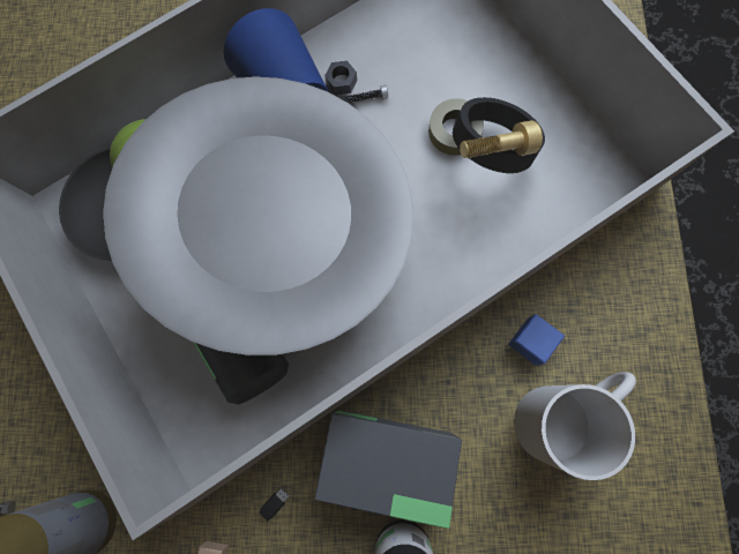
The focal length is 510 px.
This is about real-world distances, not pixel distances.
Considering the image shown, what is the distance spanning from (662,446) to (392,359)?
0.30 meters

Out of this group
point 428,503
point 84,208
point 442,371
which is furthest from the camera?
point 84,208

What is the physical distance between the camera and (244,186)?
0.46m

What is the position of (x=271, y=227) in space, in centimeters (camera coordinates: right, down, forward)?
(-8.8, -4.4, 45.5)

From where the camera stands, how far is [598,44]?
1.673 feet

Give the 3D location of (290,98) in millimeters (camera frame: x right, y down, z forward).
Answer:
(-76, -172, 487)

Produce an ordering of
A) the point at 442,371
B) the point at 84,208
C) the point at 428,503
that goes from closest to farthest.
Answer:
the point at 428,503 → the point at 442,371 → the point at 84,208

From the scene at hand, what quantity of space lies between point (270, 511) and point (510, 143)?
16.53 inches

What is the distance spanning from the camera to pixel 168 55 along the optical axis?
52.6 centimetres

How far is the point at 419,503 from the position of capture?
0.42 meters

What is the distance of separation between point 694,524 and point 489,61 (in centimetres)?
53.1

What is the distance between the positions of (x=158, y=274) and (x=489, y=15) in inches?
19.17

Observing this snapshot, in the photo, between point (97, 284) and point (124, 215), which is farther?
point (97, 284)

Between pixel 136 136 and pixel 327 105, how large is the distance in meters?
0.18

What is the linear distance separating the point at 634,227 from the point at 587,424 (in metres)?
0.22

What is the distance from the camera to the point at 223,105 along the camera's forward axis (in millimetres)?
475

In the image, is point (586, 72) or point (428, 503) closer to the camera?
point (428, 503)

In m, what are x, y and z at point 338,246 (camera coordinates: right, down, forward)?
(-0.028, -0.028, 0.460)

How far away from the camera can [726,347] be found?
124.4 centimetres

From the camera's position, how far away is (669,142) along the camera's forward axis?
503 mm

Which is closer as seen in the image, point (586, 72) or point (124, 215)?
point (124, 215)

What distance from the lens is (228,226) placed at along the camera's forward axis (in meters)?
0.45

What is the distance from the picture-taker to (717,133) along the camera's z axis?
1.445 ft
